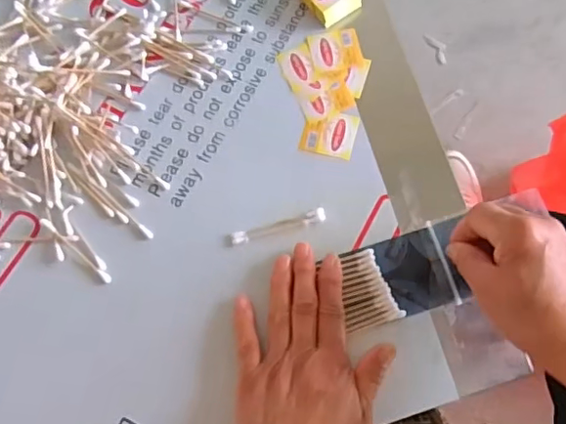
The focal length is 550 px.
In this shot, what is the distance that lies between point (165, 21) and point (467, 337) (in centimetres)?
36.7

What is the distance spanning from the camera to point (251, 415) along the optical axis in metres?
0.372

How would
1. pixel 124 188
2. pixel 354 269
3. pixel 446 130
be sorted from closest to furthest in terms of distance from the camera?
pixel 354 269 → pixel 124 188 → pixel 446 130

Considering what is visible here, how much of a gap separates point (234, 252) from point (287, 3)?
0.232 meters

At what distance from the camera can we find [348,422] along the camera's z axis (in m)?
0.356

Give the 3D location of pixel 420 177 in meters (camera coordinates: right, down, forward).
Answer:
(0.112, -0.028, 0.435)

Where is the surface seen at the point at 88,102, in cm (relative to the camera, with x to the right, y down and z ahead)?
(-15.6, -9.0, 47.1)

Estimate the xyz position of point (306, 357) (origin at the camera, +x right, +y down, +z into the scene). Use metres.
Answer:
(0.017, 0.099, 0.382)

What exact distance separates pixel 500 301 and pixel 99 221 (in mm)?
306

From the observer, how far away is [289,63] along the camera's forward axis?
477 millimetres

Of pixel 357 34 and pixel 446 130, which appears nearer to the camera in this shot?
pixel 357 34

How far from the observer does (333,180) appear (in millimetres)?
442

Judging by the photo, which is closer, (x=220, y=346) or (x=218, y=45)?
(x=220, y=346)

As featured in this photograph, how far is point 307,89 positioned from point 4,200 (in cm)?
25.7

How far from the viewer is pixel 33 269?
0.449 meters

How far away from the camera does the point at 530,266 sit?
0.312m

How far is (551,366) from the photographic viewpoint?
303mm

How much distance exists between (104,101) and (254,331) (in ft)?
0.756

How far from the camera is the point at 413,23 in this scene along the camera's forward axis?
38.21 inches

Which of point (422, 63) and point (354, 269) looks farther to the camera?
point (422, 63)

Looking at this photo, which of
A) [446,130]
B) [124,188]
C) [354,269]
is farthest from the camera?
[446,130]

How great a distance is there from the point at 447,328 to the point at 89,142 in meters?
0.315

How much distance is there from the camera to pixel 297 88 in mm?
470
